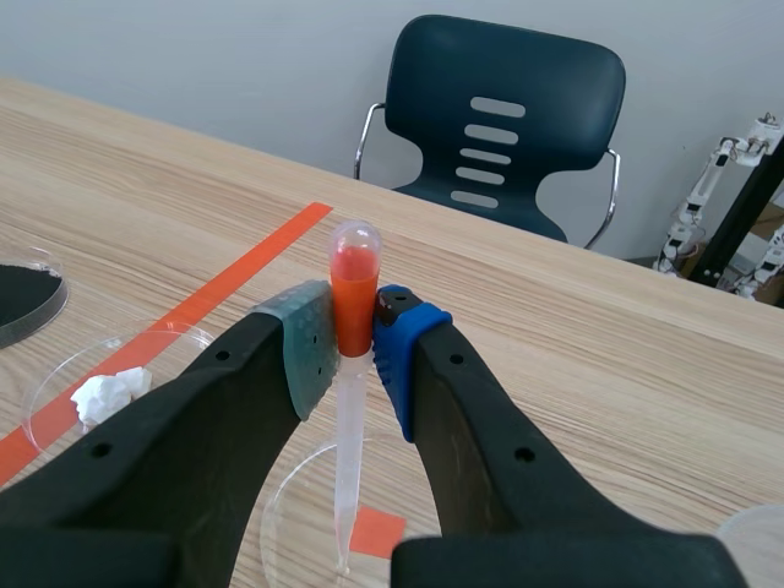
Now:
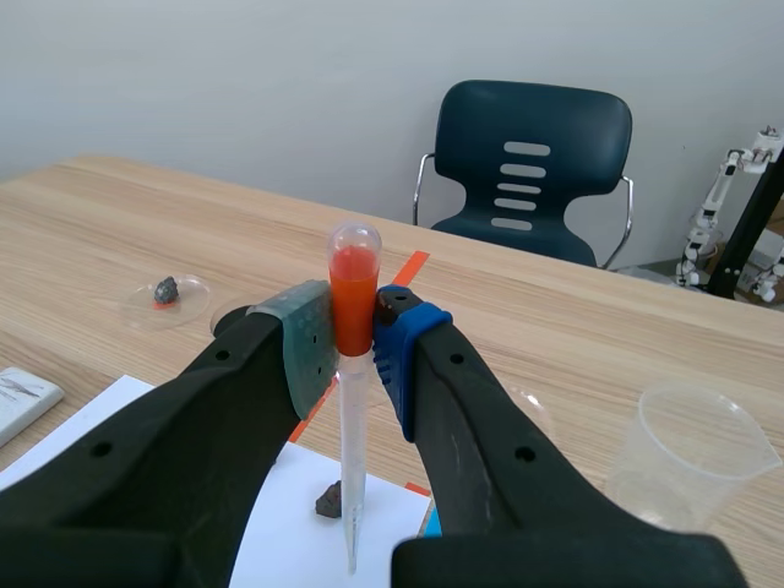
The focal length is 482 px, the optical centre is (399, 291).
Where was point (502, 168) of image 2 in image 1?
[467, 129]
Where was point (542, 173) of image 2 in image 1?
[513, 139]
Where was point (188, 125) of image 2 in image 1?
[66, 37]
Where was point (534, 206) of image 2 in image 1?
[502, 179]
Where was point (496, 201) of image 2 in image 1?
[458, 170]
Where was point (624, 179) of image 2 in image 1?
[610, 153]
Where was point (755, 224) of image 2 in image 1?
[741, 224]
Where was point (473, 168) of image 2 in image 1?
[432, 127]
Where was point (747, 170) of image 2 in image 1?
[740, 162]
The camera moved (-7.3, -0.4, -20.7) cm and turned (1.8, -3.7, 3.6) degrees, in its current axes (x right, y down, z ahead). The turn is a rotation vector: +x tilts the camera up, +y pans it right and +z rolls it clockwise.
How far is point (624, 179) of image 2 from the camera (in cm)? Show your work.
In image 1: (610, 153)
Lens distortion: small
Corrected for the turn = (610, 153) rotated by (-1.8, 3.7, -3.6) degrees = (637, 151)
Shift in y = 151 - 179 = -28 px
Pixels from centre = 151 - 291 = -140 px
Depth = (focal length · move down - pixels from centre · move ahead) / shift = (482 · (-0.4) - (-140) · (-20.7)) / (-28) = (-192.8 - 2898) / (-28) = -3090.8 / (-28) = 110.4 cm
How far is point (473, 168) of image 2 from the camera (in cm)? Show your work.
In image 1: (432, 127)
Lens distortion: small
Corrected for the turn = (432, 127) rotated by (-1.8, 3.7, -3.6) degrees = (453, 140)
Shift in y = 140 - 168 = -28 px
Pixels from centre = 140 - 291 = -151 px
Depth = (focal length · move down - pixels from centre · move ahead) / shift = (482 · (-0.4) - (-151) · (-20.7)) / (-28) = (-192.8 - 3125.7) / (-28) = -3318.5 / (-28) = 118.5 cm
